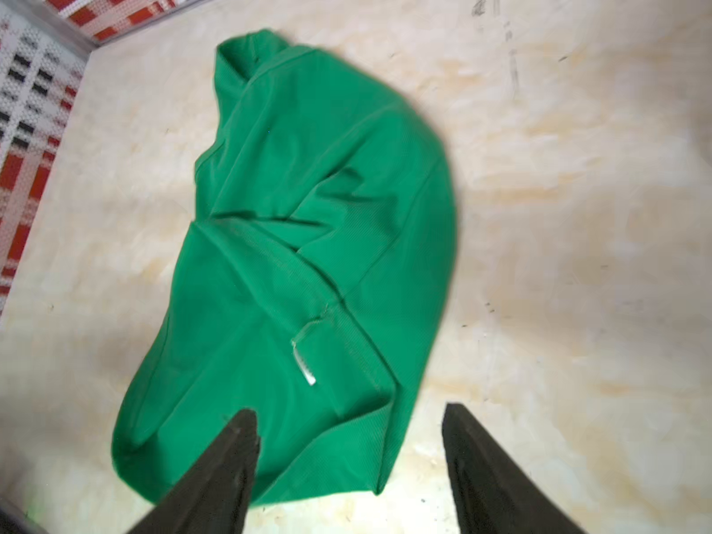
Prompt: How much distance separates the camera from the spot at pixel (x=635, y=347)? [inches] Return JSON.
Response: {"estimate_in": 7.4}

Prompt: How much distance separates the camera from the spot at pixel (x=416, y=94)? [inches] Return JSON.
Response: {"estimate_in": 11.2}

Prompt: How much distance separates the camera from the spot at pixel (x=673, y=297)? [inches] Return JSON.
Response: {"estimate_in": 7.4}

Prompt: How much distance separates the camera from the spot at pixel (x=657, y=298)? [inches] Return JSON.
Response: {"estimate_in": 7.5}

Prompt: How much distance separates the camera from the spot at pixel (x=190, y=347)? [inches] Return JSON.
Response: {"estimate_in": 12.1}

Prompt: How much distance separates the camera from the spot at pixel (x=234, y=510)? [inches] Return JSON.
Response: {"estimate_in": 3.2}

